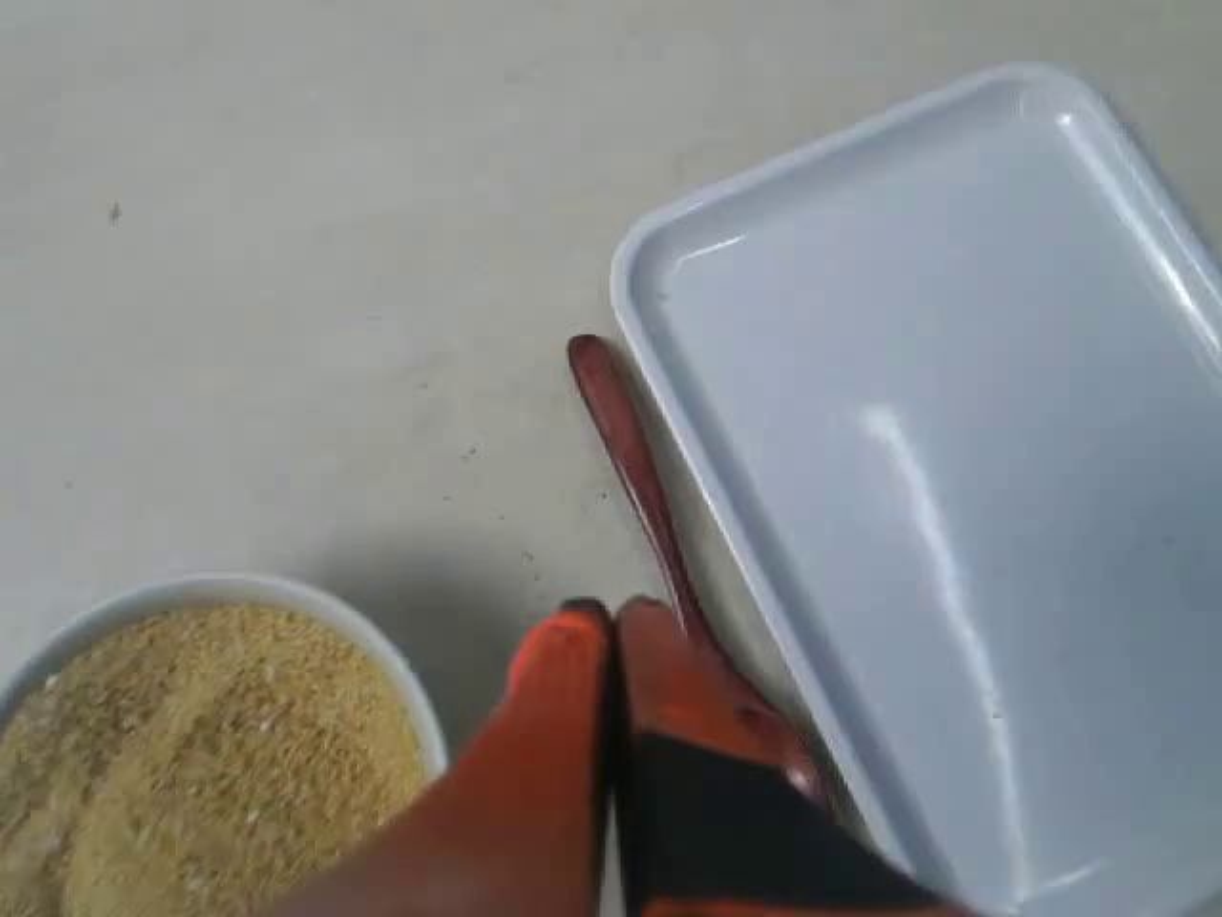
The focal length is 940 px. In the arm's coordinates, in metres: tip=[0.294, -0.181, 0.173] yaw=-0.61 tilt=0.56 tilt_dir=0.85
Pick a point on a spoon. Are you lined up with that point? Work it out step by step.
Spoon: at (629, 459)
Where the gripper would land: (573, 628)
Offset right in the image ≈ 0.017 m
Offset up in the image ≈ 0.053 m
Image right, in the arm's axes = (cos(yaw), sin(yaw)) = (cos(-0.61), sin(-0.61)) = (0.820, -0.573)
Image up, in the arm's axes = (-sin(yaw), cos(yaw)) = (0.573, 0.820)
Move = offset right × image right + offset up × image up = 0.017 × (0.820, -0.573) + 0.053 × (0.573, 0.820) = (0.044, 0.034) m
Goal = tip + move = (0.294, -0.181) + (0.044, 0.034) = (0.338, -0.147) m
Length of the move = √(0.044² + 0.034²) = 0.056 m
Lined up (within 0.02 m)? 0.056 ≥ 0.02, so no
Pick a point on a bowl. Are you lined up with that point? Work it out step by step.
Bowl: at (210, 736)
Where the gripper would land: (573, 628)
Offset right in the image ≈ -0.095 m
Offset up in the image ≈ -0.026 m
Image right, in the arm's axes = (cos(yaw), sin(yaw)) = (cos(-0.61), sin(-0.61)) = (0.820, -0.573)
Image up, in the arm's axes = (-sin(yaw), cos(yaw)) = (0.573, 0.820)
Move = offset right × image right + offset up × image up = -0.095 × (0.820, -0.573) + (-0.026) × (0.573, 0.820) = (-0.093, 0.033) m
Goal = tip + move = (0.294, -0.181) + (-0.093, 0.033) = (0.201, -0.148) m
Length of the move = √((-0.093)² + 0.033²) = 0.099 m
Lined up (within 0.02 m)? 0.099 ≥ 0.02, so no
